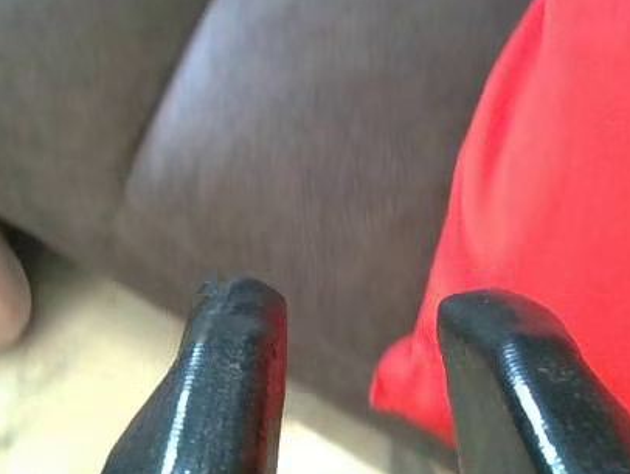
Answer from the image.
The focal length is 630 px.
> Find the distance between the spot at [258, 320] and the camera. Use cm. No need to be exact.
8 cm
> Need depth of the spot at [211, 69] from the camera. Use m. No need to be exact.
0.38 m
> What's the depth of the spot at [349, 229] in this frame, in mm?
325 mm
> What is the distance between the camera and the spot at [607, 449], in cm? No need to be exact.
6 cm
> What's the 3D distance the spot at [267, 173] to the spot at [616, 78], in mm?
191 mm
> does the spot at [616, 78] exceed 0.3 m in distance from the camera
nope
